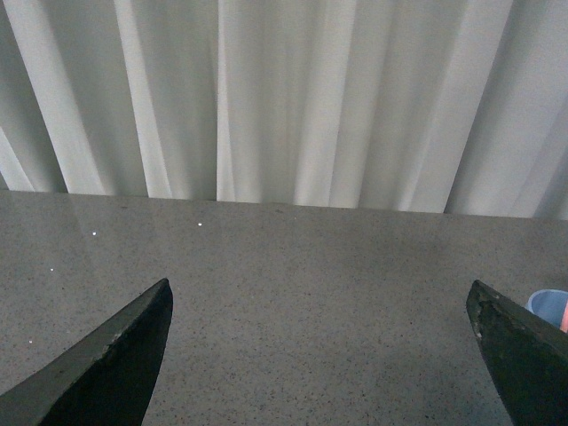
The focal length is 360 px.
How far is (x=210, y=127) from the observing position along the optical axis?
650mm

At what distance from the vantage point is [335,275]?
1.704 feet

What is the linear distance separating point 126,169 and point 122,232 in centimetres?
16.8

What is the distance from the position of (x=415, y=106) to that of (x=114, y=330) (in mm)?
611

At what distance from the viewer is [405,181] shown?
2.178 feet

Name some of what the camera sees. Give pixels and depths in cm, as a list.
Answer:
- blue cup [543,303]: 35.3 cm

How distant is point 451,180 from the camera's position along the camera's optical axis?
2.107ft

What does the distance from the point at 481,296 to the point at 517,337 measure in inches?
0.60

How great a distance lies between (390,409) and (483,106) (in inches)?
19.20

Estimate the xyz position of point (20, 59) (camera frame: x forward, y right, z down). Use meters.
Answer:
(0.587, -0.439, -0.266)

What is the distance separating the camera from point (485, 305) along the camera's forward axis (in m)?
0.092

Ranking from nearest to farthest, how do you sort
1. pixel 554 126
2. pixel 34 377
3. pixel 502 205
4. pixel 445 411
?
1. pixel 34 377
2. pixel 445 411
3. pixel 554 126
4. pixel 502 205

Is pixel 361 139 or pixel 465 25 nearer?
pixel 465 25

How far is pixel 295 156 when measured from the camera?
658 mm

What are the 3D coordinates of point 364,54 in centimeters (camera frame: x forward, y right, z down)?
(52.9, 12.1, -24.6)

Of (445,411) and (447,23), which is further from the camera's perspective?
(447,23)

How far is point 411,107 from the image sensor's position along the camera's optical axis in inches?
23.33

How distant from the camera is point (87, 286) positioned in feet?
1.571
